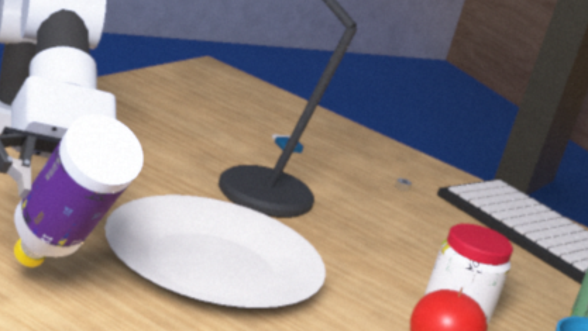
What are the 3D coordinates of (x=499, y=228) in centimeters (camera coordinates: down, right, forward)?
(8.2, 26.5, 147.1)

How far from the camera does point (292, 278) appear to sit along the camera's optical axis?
1.193 m

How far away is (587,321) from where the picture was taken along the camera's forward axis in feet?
3.566

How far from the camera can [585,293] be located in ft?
4.104

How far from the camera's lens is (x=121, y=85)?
5.367ft

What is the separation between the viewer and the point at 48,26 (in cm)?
105.9

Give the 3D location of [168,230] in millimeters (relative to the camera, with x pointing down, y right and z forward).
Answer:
(71, -137, 1232)

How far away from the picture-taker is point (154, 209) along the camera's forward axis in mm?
1244

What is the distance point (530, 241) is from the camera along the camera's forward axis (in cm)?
144.2

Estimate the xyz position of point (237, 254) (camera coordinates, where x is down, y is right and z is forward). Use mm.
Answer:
(97, -61, 1226)

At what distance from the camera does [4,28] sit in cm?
131.6

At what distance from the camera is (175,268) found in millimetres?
1161
